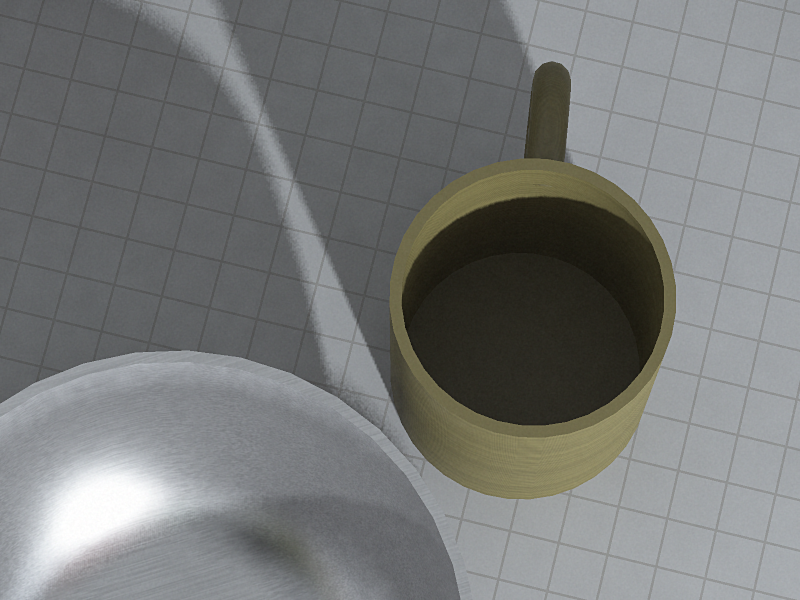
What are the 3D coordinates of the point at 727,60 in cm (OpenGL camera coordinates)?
(9.2, 6.8, -91.9)

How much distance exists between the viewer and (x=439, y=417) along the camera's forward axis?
82.2 centimetres

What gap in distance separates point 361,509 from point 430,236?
0.078 m

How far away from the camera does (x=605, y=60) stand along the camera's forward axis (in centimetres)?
91.9

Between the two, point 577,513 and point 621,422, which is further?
point 577,513

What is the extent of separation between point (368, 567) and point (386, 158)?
12.0 cm

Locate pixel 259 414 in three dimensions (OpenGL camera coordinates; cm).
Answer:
(-3.7, -3.0, -85.7)

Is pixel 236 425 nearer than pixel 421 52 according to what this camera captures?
Yes

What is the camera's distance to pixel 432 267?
87.2 cm

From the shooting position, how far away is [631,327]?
2.940ft

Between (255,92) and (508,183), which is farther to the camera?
(255,92)

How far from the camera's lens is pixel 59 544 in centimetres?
87.6

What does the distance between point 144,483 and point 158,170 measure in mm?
92

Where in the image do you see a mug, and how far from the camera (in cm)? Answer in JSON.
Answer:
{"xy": [528, 316], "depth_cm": 89.8}

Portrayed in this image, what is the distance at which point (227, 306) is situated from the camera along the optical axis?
0.902 m

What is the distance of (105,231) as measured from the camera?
907 mm

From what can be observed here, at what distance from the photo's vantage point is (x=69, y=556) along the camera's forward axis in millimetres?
878
